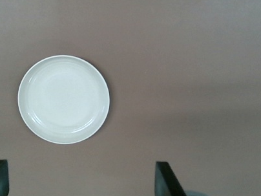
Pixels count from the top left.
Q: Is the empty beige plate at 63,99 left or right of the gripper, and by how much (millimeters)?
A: 68 mm to the left
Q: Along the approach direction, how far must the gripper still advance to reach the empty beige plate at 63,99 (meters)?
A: 0.395 m
